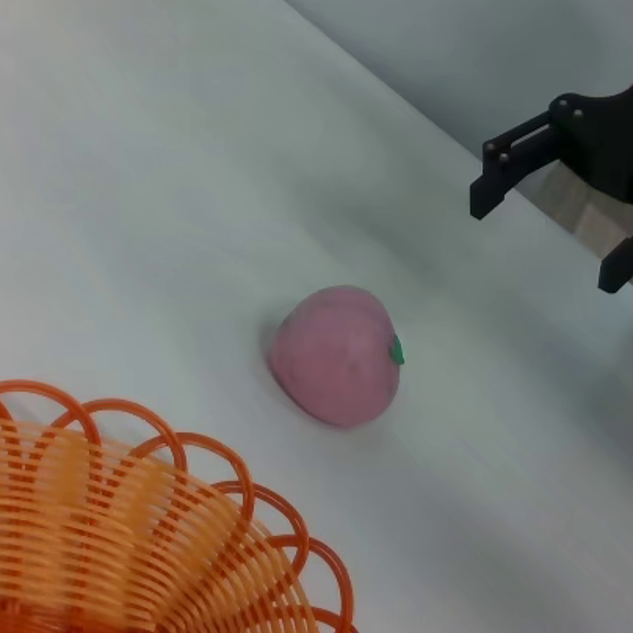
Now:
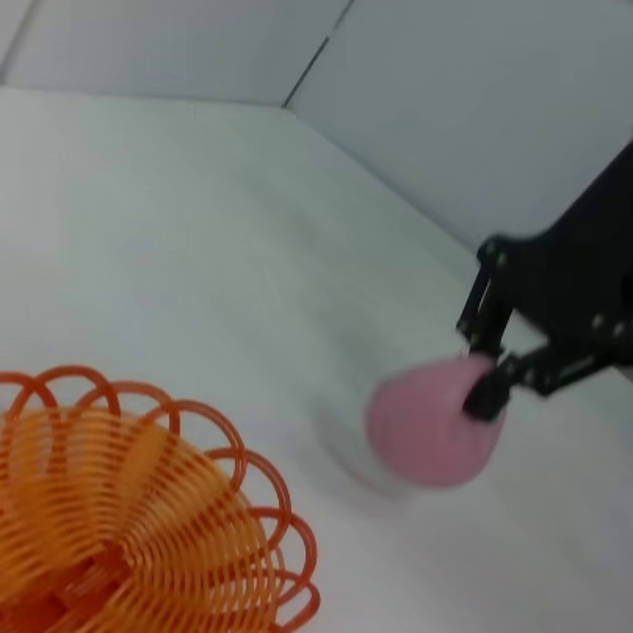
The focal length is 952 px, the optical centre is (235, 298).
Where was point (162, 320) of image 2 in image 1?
[60, 217]
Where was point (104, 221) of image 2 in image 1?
out of view
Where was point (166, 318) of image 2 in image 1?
[66, 214]
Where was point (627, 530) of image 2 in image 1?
[539, 382]
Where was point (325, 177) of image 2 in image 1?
[234, 18]
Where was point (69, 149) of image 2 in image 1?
out of view
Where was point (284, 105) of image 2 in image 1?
out of view
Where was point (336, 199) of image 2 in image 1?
[246, 44]
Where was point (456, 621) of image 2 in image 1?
[373, 508]
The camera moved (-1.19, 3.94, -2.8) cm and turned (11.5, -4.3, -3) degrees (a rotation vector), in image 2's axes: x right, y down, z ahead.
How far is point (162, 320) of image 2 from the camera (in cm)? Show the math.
Match in image 1: (60, 217)
Lens distortion: small
With the camera's turn undone = (60, 217) rotated by (-11.5, 4.3, 3) degrees = (132, 401)
Parallax in y = 401 - 320 = 81 px
Pixels from centre = 401 - 298 = 103 px
Depth = (focal length × move down - pixels from centre × move ahead) / parallax = (952 × 3.94 - 103 × (-2.8)) / 81 = (3750.88 - (-288.4)) / 81 = 4039.28 / 81 = 49.9 cm
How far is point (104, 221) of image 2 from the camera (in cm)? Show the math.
Match in image 1: out of view, so can't triangulate
Depth ≈ 54.8 cm
